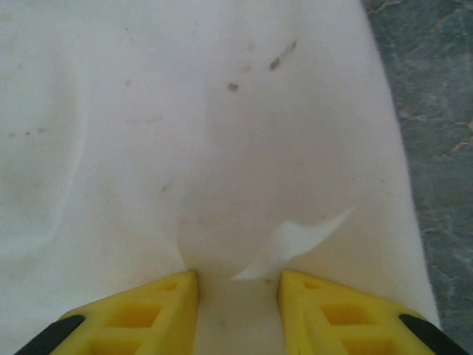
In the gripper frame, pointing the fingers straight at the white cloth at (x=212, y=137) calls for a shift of 0.9 centimeters to the left and 4.2 centimeters up.
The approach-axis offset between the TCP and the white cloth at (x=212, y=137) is 2.2 centimeters.
